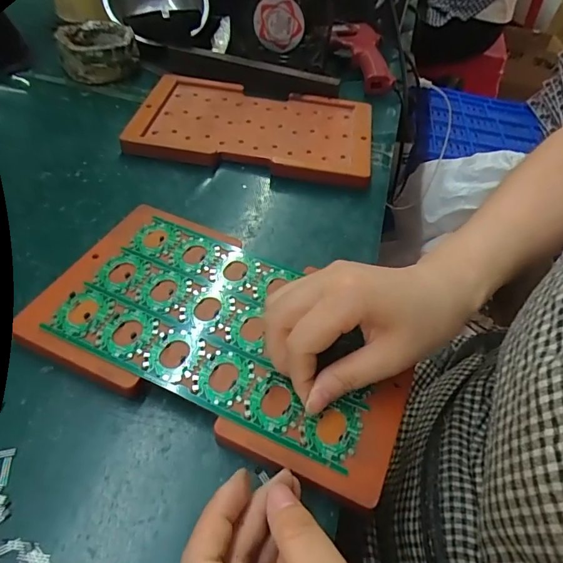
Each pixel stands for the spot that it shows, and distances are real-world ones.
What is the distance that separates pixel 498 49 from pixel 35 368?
5.050 feet

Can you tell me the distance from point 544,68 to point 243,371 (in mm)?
2115

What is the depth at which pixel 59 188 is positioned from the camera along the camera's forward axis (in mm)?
376

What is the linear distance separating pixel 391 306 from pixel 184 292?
14.1cm

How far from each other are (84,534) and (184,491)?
50 millimetres

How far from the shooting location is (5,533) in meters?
0.210

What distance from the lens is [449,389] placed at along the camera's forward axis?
346 mm

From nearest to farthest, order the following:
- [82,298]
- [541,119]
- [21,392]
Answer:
[21,392]
[82,298]
[541,119]

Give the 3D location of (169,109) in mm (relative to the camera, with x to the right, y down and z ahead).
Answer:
(-116, -179, 451)

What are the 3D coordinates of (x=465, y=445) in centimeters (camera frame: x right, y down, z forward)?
(11.8, 10.6, 27.9)

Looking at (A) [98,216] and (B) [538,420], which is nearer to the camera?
(B) [538,420]

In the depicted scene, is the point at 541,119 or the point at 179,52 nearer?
the point at 179,52

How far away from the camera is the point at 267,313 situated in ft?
0.825

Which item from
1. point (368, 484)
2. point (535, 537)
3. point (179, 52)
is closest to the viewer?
point (535, 537)

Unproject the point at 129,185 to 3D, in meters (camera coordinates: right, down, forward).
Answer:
(-0.135, -0.085, 0.386)

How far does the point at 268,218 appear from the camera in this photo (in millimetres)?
372

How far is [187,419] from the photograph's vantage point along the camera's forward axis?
0.255m

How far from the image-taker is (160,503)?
22.4 centimetres

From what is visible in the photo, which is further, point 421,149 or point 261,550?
point 421,149

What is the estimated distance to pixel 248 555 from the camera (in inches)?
7.13

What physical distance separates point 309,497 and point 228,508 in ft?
0.228

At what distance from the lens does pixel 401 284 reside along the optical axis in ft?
0.784

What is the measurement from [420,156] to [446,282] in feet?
2.872
